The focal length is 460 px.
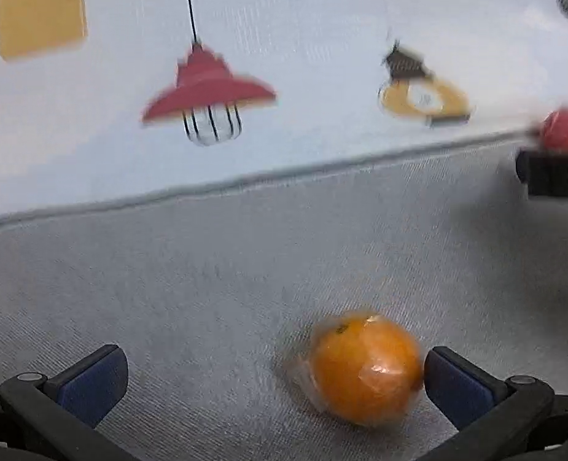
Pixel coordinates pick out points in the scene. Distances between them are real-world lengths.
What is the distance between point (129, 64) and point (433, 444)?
0.858 ft

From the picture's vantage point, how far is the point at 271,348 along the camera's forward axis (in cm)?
17.4

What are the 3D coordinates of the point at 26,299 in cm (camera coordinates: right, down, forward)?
(-11.5, 3.1, 18.0)

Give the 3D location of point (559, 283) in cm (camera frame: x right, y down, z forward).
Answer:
(13.7, 2.6, 19.6)

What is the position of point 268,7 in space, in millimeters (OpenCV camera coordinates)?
(-10, -148, 276)

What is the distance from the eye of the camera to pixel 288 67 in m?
0.278

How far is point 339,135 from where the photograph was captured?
0.841 feet

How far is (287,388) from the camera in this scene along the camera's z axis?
0.163 metres

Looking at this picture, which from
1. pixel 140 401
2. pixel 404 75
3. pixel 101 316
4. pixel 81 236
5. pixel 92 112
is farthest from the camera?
pixel 404 75

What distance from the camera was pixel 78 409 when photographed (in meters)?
0.102

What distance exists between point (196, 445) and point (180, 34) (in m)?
0.235

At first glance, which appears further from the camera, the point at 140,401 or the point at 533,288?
the point at 533,288

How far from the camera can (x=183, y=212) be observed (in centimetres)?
21.7

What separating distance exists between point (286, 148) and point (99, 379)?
167 mm

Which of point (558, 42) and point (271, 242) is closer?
point (271, 242)

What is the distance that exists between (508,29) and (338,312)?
289 millimetres

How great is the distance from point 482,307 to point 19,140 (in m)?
0.268

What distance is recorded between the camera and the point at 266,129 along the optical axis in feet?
0.838

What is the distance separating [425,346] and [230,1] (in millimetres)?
237

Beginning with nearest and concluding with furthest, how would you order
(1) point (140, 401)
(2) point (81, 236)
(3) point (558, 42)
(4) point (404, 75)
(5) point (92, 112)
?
1. (1) point (140, 401)
2. (2) point (81, 236)
3. (5) point (92, 112)
4. (4) point (404, 75)
5. (3) point (558, 42)

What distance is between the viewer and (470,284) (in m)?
0.196

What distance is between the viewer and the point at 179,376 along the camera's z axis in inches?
6.45

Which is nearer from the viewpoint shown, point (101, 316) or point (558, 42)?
point (101, 316)
